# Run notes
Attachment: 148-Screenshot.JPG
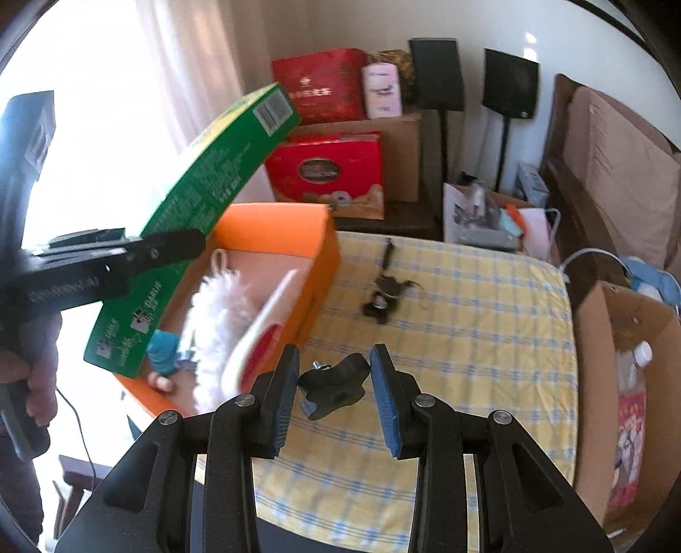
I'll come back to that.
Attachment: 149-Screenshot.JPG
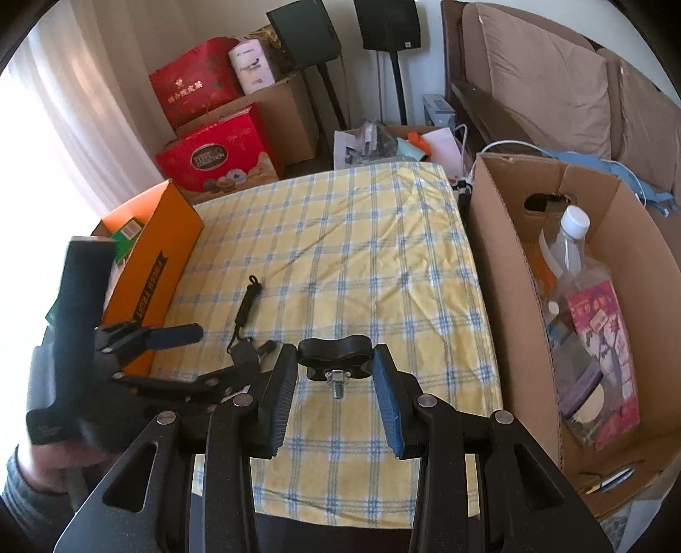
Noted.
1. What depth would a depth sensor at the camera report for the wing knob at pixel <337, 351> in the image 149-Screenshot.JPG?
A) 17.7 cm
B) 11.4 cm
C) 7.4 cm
B
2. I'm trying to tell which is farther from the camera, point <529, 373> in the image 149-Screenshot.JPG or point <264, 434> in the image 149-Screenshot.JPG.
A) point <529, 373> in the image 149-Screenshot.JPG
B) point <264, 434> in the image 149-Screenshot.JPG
A
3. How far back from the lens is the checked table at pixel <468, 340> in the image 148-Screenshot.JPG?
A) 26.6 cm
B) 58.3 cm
A
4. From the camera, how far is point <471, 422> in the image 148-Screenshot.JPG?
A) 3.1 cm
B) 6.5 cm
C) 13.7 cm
B
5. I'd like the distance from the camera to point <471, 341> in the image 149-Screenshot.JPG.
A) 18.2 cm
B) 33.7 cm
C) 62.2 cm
A
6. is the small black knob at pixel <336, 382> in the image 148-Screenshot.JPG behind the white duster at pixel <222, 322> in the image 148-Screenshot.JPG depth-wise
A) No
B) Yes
A
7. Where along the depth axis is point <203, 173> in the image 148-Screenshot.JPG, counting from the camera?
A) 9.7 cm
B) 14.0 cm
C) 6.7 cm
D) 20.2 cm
B
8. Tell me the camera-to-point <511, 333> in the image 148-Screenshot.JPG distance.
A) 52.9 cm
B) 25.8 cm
B
